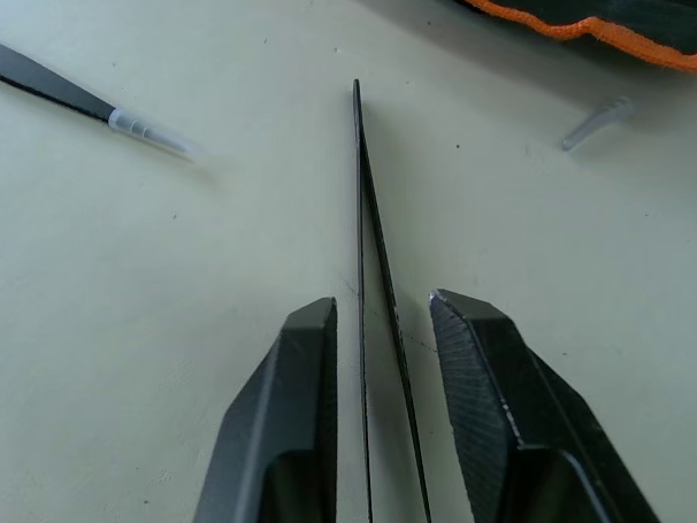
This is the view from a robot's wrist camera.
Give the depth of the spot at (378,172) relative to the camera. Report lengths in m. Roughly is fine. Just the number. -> 0.12
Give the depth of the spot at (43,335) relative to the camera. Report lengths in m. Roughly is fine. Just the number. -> 0.10
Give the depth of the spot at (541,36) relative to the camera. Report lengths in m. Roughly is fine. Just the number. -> 0.14
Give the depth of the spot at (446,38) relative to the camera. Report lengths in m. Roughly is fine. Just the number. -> 0.14
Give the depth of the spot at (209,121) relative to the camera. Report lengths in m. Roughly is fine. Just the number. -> 0.12
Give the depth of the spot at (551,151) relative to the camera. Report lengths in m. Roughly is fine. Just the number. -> 0.13
